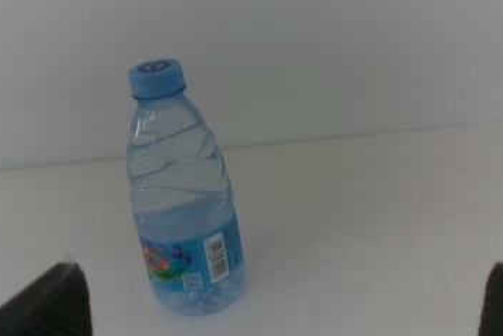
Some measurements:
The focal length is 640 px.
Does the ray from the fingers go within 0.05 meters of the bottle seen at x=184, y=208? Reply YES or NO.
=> NO
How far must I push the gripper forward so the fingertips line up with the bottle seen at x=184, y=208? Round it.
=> It's 25 centimeters.
